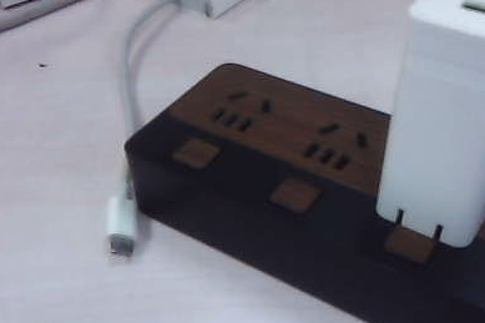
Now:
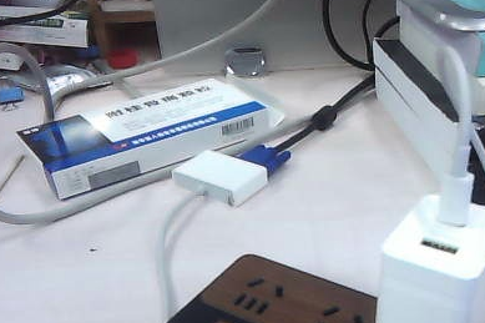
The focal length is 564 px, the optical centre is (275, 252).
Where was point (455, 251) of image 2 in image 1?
out of view
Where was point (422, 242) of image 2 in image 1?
[463, 5]
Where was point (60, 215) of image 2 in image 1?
[3, 25]
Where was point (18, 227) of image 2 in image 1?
out of view
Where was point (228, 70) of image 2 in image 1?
out of view
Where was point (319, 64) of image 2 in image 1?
out of view
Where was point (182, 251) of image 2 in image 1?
[150, 68]
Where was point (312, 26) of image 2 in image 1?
out of view
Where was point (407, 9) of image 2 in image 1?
out of view
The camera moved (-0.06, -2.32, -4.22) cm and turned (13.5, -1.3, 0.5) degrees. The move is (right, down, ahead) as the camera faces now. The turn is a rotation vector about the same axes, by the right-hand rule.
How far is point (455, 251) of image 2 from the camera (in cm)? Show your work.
Same point in image 1: out of view, so can't triangulate
Depth by eye ~ 18.3 cm
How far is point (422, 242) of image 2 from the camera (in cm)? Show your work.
Same point in image 1: (463, 5)
Lens distortion: small
Corrected for the turn = (463, 5) rotated by (-13.5, 1.3, -0.5) degrees = (462, 148)
Shift in y = 148 - 242 = -94 px
Pixels from centre = 148 - 252 = -104 px
Depth = (focal length * move down - pixels from centre * move ahead) / shift = (564 * (-2.32) - (-104) * (-4.22)) / (-94) = (-1308.48 - 438.88) / (-94) = -1747.36 / (-94) = 18.6 cm
